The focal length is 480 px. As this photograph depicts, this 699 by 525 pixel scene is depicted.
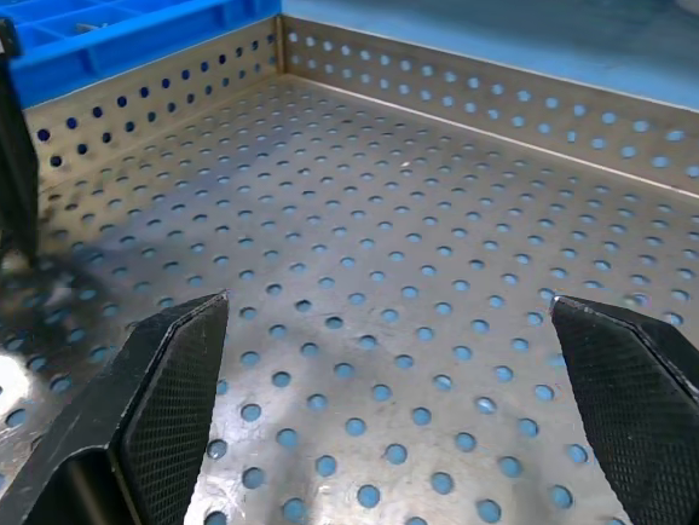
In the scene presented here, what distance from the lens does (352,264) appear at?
208 mm

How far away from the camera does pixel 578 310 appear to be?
9.1 centimetres

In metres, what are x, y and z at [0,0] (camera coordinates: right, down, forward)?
(-0.277, -0.208, 0.371)

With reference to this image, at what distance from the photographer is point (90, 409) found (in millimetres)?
60

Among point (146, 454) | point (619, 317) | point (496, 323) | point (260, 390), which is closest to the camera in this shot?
point (146, 454)

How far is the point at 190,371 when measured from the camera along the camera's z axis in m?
0.078

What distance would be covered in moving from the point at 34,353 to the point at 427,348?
0.143 meters

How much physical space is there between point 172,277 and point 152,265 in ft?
0.042

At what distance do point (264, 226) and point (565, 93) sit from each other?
17.3 centimetres

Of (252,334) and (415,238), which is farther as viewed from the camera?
(415,238)

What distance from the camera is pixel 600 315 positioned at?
85mm

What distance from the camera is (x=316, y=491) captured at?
0.445 ft

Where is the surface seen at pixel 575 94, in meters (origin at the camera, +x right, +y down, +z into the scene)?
(0.118, -0.088, 0.253)

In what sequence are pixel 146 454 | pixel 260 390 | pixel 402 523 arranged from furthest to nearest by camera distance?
pixel 260 390 > pixel 402 523 > pixel 146 454

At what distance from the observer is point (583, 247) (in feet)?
0.706

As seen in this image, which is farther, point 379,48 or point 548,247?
point 379,48

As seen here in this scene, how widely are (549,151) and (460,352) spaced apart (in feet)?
0.515

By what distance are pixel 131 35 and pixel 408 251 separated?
0.193 metres

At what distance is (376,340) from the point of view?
6.94 inches

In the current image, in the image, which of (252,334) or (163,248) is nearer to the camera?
(252,334)

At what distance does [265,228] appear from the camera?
226 mm

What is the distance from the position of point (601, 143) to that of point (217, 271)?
21.0 cm

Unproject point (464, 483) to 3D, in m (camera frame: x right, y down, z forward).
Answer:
(0.034, 0.064, 0.139)
